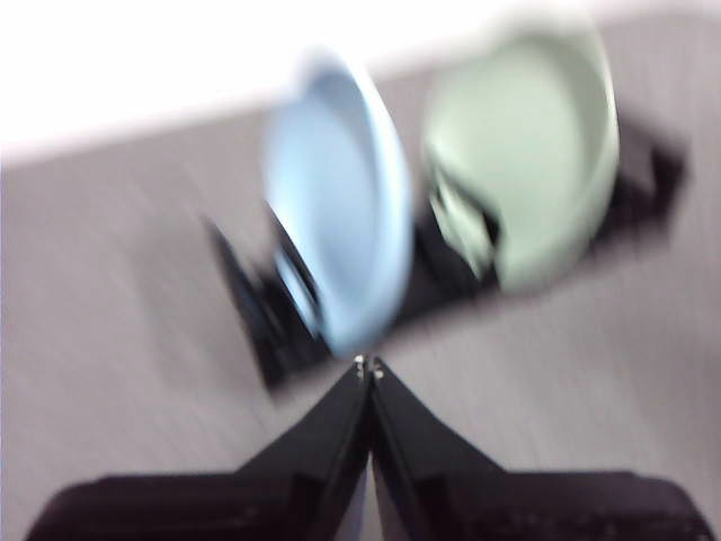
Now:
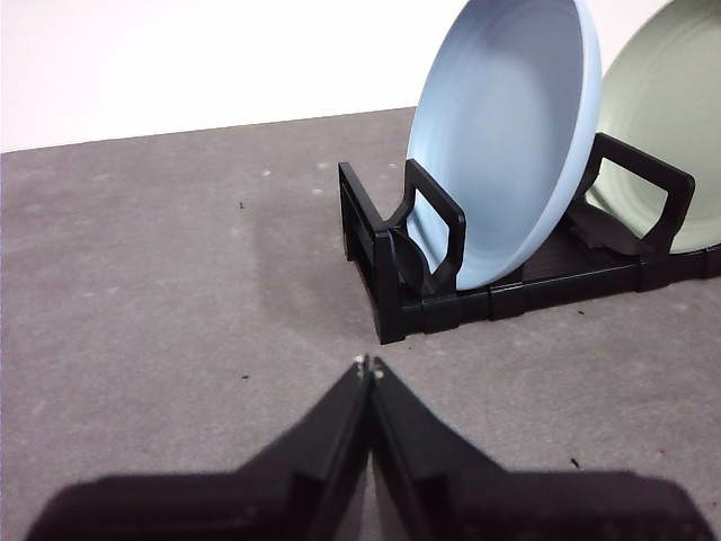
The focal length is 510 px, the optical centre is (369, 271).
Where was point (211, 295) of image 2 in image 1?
[107, 360]
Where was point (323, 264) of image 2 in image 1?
[209, 309]
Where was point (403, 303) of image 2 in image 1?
[281, 354]
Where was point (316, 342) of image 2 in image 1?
[210, 397]
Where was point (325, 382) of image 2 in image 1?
[221, 438]
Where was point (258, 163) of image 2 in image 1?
[130, 188]
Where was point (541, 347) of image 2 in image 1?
hidden
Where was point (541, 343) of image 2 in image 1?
hidden
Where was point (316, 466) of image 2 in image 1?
on the gripper
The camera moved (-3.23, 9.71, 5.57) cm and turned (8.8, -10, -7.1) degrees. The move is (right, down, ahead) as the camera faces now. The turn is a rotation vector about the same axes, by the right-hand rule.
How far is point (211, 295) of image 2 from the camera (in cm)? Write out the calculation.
In image 1: (107, 360)
Lens distortion: small
Corrected for the turn = (107, 360) rotated by (-8.8, 10, 7.1) degrees = (191, 407)
Parallax in y = 407 − 295 = 112 px
Pixels from centre = 407 − 271 = 136 px
Depth = (focal length × move down − pixels from centre × move ahead) ÷ parallax = (510 × 9.71 − 136 × 5.57) ÷ 112 = (4952.1 − 757.52) ÷ 112 = 4194.58 ÷ 112 = 37.5 cm
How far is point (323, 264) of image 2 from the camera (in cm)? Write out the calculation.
In image 1: (209, 309)
Lens distortion: small
Corrected for the turn = (209, 309) rotated by (-8.8, 10, 7.1) degrees = (292, 372)
Parallax in y = 372 − 264 = 108 px
Pixels from centre = 372 − 271 = 101 px
Depth = (focal length × move down − pixels from centre × move ahead) ÷ parallax = (510 × 9.71 − 101 × 5.57) ÷ 108 = (4952.1 − 562.57) ÷ 108 = 4389.53 ÷ 108 = 40.6 cm
